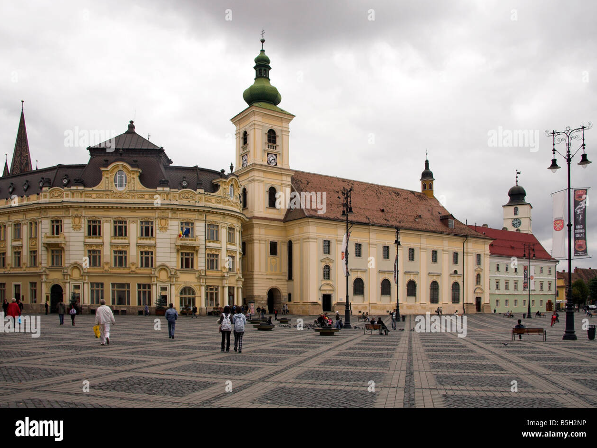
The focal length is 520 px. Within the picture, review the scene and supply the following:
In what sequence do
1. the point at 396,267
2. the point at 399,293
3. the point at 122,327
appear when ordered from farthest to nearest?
the point at 399,293 → the point at 396,267 → the point at 122,327

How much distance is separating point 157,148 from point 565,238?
42654 millimetres

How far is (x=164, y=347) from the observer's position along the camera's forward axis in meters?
21.8

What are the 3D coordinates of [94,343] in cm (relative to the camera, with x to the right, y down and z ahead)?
(-881, 514, 2272)

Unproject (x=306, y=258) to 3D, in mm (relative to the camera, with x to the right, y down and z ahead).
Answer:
(975, 4116, 63098)

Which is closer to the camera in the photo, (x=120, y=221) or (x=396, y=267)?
(x=396, y=267)

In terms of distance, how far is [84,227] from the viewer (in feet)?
171

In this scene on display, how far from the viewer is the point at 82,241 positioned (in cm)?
5190

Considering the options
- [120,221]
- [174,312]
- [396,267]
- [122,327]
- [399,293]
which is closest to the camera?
[174,312]

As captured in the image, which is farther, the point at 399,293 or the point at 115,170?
the point at 399,293

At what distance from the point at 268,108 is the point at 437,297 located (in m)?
35.7

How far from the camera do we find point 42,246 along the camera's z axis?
52297 mm

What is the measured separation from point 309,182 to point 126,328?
41659 millimetres

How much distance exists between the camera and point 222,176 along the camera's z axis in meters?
57.7

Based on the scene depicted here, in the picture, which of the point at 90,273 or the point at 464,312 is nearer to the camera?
the point at 90,273

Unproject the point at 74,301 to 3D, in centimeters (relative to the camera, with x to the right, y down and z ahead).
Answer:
(-2048, 709, 4810)

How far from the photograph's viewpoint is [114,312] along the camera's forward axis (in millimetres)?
51215

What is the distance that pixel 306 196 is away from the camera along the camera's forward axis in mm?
68053

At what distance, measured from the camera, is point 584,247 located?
1057 inches

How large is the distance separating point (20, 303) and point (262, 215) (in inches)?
1329

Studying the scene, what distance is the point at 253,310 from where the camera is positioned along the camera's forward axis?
58.5m

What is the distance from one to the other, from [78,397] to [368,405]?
605 centimetres

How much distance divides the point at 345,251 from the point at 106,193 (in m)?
26.9
